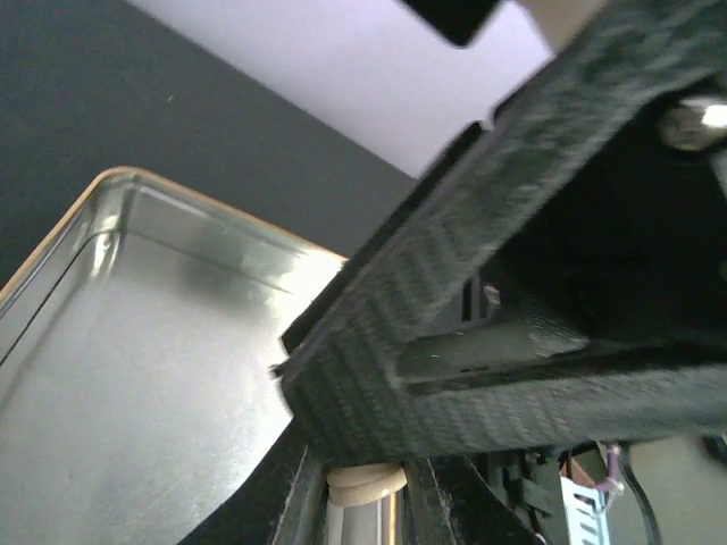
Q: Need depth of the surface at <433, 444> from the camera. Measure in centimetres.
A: 6.2
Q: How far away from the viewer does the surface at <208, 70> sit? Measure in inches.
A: 17.1
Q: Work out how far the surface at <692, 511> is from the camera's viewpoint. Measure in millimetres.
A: 402
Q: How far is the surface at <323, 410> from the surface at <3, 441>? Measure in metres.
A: 0.200
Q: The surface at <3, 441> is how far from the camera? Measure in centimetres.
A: 18.8
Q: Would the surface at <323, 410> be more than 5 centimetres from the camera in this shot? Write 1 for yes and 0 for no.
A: 1
